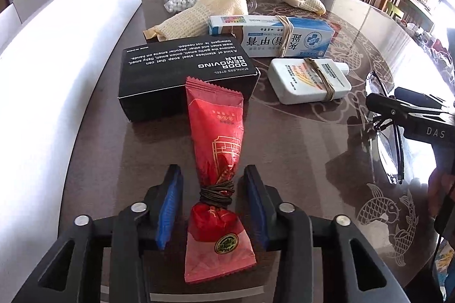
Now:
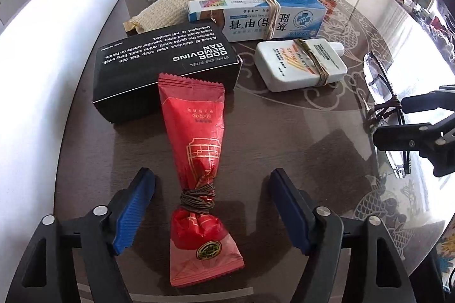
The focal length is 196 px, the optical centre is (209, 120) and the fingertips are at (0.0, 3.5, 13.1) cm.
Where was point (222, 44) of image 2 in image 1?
[242, 57]
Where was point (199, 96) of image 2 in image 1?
[222, 101]
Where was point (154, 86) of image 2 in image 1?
[182, 88]
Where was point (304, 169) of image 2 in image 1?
[312, 175]
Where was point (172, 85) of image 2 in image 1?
[198, 88]
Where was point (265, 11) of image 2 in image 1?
[279, 30]
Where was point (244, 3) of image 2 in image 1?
[262, 21]
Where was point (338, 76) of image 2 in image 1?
[343, 92]
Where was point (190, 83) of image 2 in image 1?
[213, 89]
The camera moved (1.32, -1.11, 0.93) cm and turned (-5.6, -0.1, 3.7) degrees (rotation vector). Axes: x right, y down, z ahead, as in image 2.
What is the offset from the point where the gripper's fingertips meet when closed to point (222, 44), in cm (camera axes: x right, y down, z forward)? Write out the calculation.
In image 1: (242, 57)
Lens distortion: small
Without the rotation = (242, 57) rotated by (5.6, 0.1, -3.7) degrees = (239, 33)
Parallax in x = 239 − 222 = 17 px
Pixels from centre = 239 − 209 = 30 px
Depth = (focal length × move right − pixels from centre × move ahead) ÷ parallax = (196 × 1.32 − 30 × 0.93) ÷ 17 = (258.72 − 27.9) ÷ 17 = 230.82 ÷ 17 = 13.6 cm
Right of the camera ≈ 0.9 cm
Down from the camera ≈ -5.6 cm
From the fingertips = (right, down, depth) − fingertips = (0.9, -5.6, 13.6) − (0.0, 3.5, 13.1) = (0.9, -9.1, 0.5) cm
Would closing now pinch that exact spot? no
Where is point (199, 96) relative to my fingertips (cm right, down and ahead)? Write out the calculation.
In image 1: (222, 101)
Lens distortion: small
Without the rotation = (222, 101) rotated by (5.6, 0.1, -3.7) degrees = (221, 81)
Parallax in x = 221 − 199 = 22 px
Pixels from centre = 221 − 209 = 12 px
Depth = (focal length × move right − pixels from centre × move ahead) ÷ parallax = (196 × 1.32 − 12 × 0.93) ÷ 22 = (258.72 − 11.16) ÷ 22 = 247.56 ÷ 22 = 11.3 cm
Right of the camera = (x − centre x) × depth ÷ focal length = (199 − 209) × 11.3 ÷ 196 = -0.6 cm
Down from the camera = (y − centre y) × depth ÷ focal length = (96 − 120) × 11.3 ÷ 196 = -1.4 cm
From the fingertips = (right, down, depth) − fingertips = (-0.6, -1.4, 11.3) − (0.0, 3.5, 13.1) = (-0.6, -4.9, -1.8) cm
Would closing now pinch that exact spot? no
